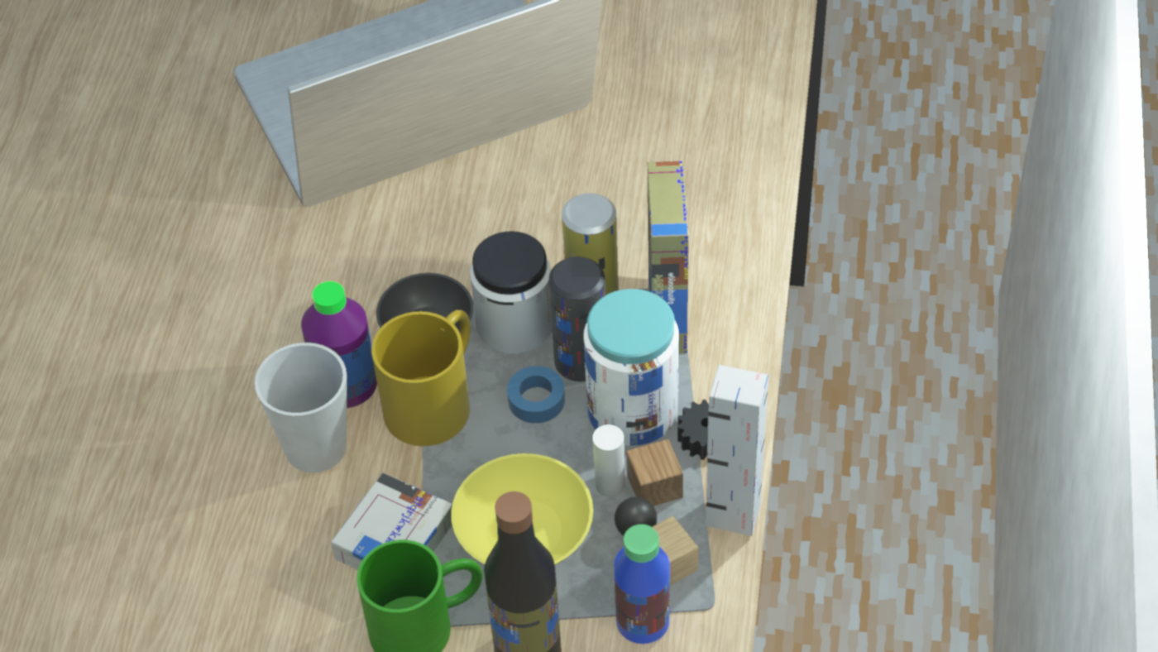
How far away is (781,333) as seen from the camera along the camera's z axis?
2.08m

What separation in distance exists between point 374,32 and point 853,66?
124.7 cm

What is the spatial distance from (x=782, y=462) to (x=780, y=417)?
7.7 cm

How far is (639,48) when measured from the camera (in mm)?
2345

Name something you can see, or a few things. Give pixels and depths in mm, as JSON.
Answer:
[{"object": "bottle", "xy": [342, 337], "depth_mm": 1966}]

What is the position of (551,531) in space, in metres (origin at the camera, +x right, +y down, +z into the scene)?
(-0.026, 0.190, 1.937)

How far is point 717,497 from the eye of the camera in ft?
6.22

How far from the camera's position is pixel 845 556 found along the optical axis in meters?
2.82

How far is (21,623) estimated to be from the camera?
6.236 ft

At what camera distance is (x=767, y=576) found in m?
2.80

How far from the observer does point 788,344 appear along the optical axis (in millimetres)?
3046

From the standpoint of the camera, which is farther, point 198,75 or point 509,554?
point 198,75

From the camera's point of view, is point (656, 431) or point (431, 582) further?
point (656, 431)

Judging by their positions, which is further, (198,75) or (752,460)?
(198,75)

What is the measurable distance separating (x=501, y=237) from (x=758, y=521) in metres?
0.37

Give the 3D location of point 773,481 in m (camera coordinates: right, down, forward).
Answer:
(0.270, 0.215, 2.896)

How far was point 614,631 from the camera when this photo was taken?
1875 millimetres

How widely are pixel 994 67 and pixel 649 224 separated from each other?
157.0 centimetres
